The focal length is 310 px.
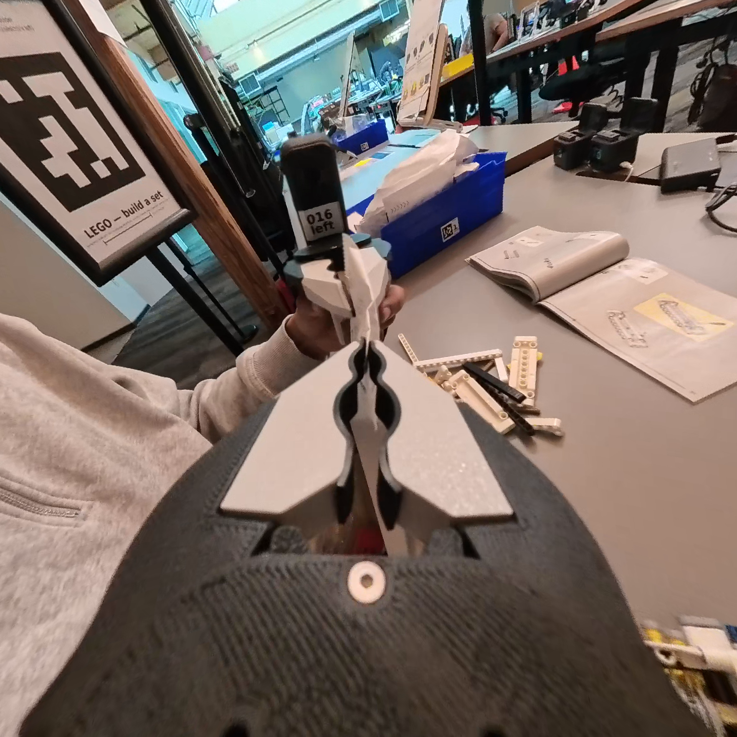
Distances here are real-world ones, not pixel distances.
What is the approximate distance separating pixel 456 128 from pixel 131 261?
1.17m

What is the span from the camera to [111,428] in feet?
1.05

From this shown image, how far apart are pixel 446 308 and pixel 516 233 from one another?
0.718ft

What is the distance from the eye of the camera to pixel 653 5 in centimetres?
153.1

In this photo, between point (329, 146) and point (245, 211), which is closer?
point (329, 146)

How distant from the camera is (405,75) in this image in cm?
115.9

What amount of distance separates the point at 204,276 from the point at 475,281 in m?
4.48

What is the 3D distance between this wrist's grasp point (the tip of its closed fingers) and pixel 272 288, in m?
1.96

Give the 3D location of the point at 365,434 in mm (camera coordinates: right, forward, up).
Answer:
(-4, 358, -76)

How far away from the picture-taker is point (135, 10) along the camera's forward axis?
4.74 meters

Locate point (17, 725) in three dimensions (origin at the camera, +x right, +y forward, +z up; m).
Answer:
(-0.154, 0.135, -0.156)

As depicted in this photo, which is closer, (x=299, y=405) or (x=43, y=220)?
(x=299, y=405)

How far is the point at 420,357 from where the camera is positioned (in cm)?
41.6

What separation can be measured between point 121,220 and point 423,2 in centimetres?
124.0

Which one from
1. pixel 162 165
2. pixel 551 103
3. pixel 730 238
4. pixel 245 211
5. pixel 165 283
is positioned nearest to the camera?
pixel 730 238

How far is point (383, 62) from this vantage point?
4.67 metres

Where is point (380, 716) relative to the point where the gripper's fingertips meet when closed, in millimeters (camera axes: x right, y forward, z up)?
(2, -115, -57)

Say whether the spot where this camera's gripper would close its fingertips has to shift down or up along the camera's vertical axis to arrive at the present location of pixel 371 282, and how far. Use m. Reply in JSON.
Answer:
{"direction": "up", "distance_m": 0.041}

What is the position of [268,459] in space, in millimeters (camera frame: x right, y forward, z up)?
(-24, 76, -22)

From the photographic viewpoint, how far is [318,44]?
4.70 meters

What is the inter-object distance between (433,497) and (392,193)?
541 millimetres

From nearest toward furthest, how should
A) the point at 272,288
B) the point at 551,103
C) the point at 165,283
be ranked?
the point at 272,288 → the point at 551,103 → the point at 165,283

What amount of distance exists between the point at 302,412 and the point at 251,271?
1.99 meters

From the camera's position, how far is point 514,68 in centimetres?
224.5

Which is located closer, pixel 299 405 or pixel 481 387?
pixel 299 405

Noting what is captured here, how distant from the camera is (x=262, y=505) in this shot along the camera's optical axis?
0.215 feet

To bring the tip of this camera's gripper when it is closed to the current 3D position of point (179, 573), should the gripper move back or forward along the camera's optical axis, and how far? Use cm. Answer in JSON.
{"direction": "back", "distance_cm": 9.8}
